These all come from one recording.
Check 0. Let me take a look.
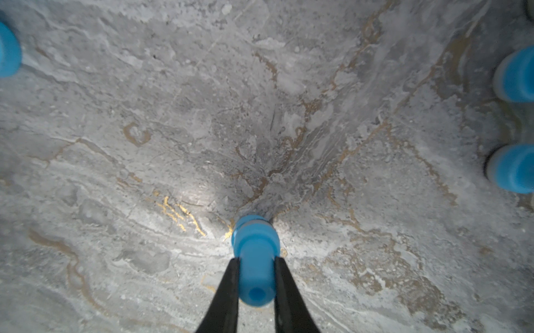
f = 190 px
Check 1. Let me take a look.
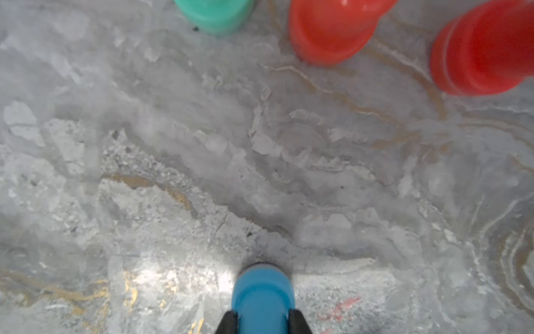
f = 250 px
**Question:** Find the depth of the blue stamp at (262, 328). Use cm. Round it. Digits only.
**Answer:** 8

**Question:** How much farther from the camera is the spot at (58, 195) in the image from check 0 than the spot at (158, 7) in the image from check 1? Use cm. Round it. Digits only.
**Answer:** 2

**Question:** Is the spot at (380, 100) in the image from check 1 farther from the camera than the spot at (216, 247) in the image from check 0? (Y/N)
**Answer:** N.

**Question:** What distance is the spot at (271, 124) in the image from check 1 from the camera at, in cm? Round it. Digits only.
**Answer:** 10

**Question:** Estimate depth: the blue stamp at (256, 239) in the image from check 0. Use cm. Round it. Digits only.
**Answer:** 10

